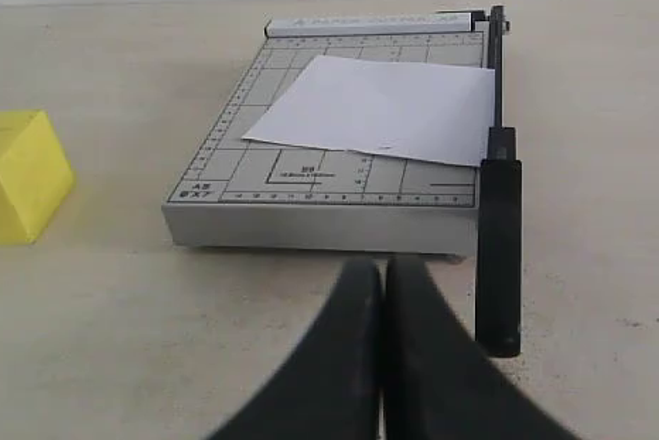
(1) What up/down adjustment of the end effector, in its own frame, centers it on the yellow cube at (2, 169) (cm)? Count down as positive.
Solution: 9.9
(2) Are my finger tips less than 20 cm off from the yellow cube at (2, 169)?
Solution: No.
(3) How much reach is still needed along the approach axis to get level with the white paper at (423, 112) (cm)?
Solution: 31.5
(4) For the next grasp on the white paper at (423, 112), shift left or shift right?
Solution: right
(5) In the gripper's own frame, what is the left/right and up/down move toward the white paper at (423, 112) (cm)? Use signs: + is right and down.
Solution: [2.8, 7.8]
